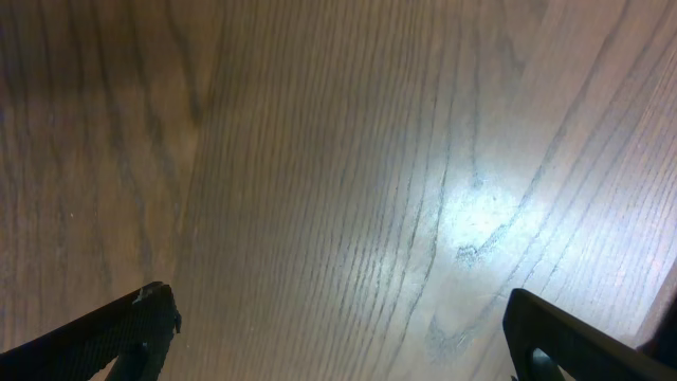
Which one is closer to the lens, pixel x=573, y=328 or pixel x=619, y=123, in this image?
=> pixel x=573, y=328
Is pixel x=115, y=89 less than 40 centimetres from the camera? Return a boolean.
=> true
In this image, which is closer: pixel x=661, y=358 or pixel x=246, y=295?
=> pixel x=246, y=295
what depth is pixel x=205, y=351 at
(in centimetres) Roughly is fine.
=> 23
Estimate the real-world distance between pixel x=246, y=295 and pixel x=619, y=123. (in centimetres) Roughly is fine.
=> 27
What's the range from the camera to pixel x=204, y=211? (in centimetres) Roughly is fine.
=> 21
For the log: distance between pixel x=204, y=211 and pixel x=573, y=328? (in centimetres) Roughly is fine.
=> 19
